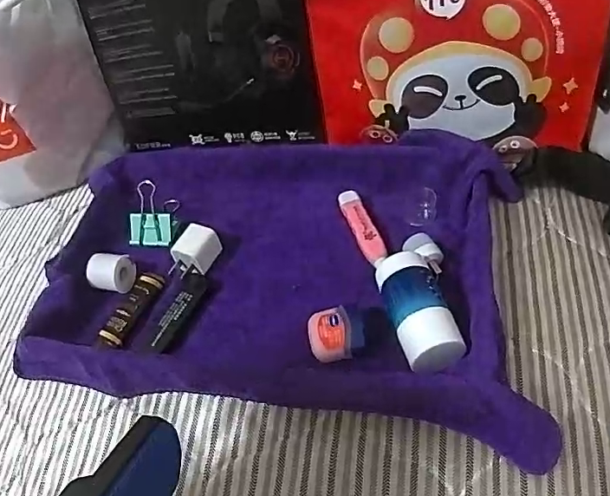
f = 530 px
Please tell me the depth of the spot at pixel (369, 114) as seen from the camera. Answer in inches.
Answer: I'd say 16.9 in.
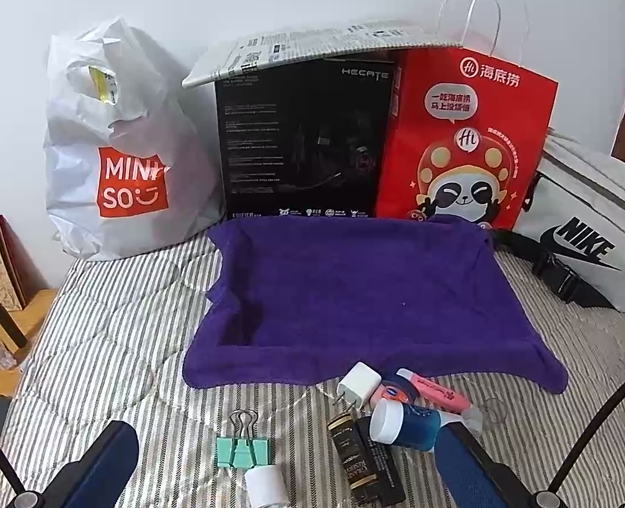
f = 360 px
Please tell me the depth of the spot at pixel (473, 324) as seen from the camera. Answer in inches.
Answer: I'd say 14.6 in.
